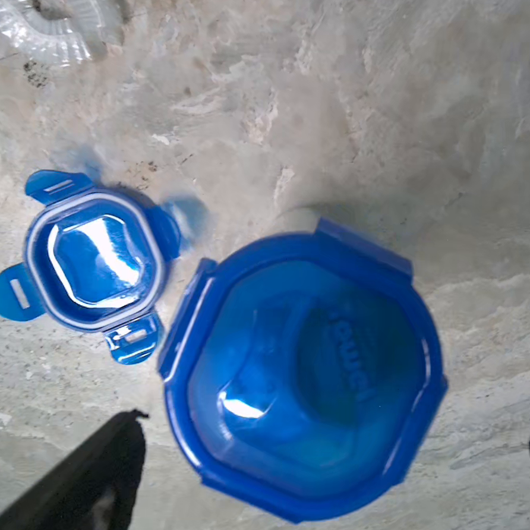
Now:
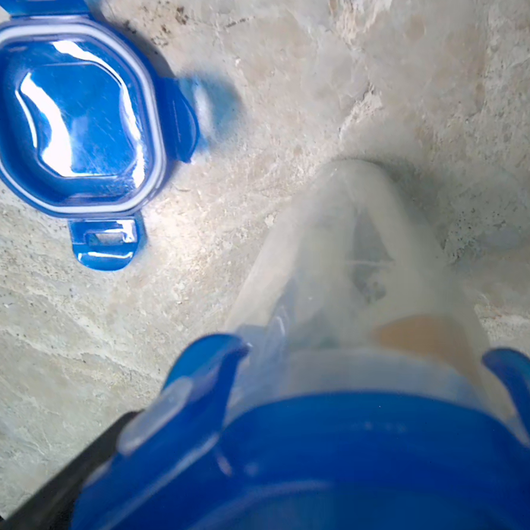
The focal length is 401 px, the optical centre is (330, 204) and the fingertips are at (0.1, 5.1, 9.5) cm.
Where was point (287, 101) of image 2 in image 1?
[234, 194]
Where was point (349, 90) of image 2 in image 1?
[270, 172]
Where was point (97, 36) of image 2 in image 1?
[102, 197]
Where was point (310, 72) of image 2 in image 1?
[242, 170]
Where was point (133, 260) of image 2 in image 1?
[156, 347]
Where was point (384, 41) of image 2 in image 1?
[282, 135]
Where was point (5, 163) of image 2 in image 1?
[54, 306]
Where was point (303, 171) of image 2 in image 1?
[258, 235]
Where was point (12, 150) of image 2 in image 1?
[58, 296]
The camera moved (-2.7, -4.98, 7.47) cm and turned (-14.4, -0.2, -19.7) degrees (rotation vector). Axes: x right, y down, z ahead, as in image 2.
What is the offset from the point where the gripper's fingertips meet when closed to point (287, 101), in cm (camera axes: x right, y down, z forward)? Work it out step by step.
Same point in image 1: (234, 194)
Lens distortion: small, but non-square pixels can throw off triangulation
Estimated depth ≈ 18.2 cm
Right of the camera ≈ -1.9 cm
Down from the camera ≈ -4.4 cm
Offset = (right, down, depth) - fingertips = (-1.9, -4.4, 18.2) - (0.1, 5.1, 9.5) = (-2.0, -9.5, 8.7) cm
If I closed now, would that point be between the fingertips? no
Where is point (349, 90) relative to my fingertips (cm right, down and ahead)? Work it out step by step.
Same point in image 1: (270, 172)
Lens distortion: small
Without the rotation = (270, 172) rotated by (14.4, 0.2, 19.7) degrees = (301, 49)
Disparity in x = 301 - 349 = -48 px
Pixels from centre = 301 - 330 = -29 px
Depth = (focal length · move right - pixels from centre · move ahead) / disparity = (401 · (-2.7) - (-29) · 7.47) / (-48) = (-1082.7 - (-216.63)) / (-48) = -866.07 / (-48) = 18.0 cm
Right of the camera ≈ 0.8 cm
Down from the camera ≈ -4.8 cm
Offset = (right, down, depth) - fingertips = (0.8, -4.8, 18.0) - (0.1, 5.1, 9.5) = (0.7, -9.9, 8.5) cm
If I closed now, would that point be between the fingertips? no
